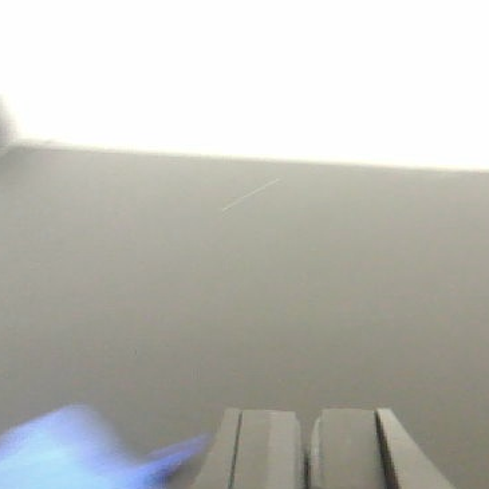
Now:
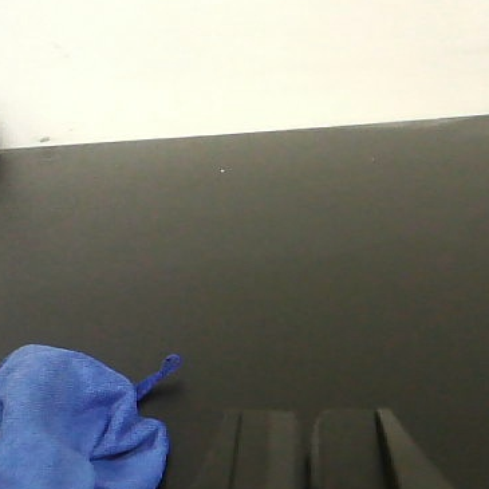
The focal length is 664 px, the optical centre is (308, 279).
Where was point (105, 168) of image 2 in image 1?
[109, 184]
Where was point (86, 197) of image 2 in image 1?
[88, 218]
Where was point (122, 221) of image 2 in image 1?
[122, 253]
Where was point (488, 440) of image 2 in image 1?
out of view
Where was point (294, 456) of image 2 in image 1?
on the gripper
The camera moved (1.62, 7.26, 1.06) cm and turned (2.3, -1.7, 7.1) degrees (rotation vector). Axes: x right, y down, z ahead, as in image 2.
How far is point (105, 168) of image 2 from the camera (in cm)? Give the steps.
Same point in image 1: (109, 184)
Lens distortion: small
With the camera's turn undone = (109, 184) rotated by (-2.3, 1.7, -7.1) degrees = (123, 235)
Shift in y = 235 − 168 = 67 px
Pixels from centre = 235 − 279 = -44 px
Depth = (focal length × move down − pixels from centre × move ahead) ÷ shift = (664 × 7.26 − (-44) × 1.06) ÷ 67 = (4820.64 − (-46.64)) ÷ 67 = 4867.28 ÷ 67 = 72.6 cm
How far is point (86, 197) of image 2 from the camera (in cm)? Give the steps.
Same point in image 1: (88, 218)
Lens distortion: small
With the camera's turn undone = (88, 218) rotated by (-2.3, 1.7, -7.1) degrees = (106, 271)
Shift in y = 271 − 197 = 74 px
Pixels from centre = 271 − 279 = -8 px
Depth = (focal length × move down − pixels from centre × move ahead) ÷ shift = (664 × 7.26 − (-8) × 1.06) ÷ 74 = (4820.64 − (-8.48)) ÷ 74 = 4829.12 ÷ 74 = 65.3 cm
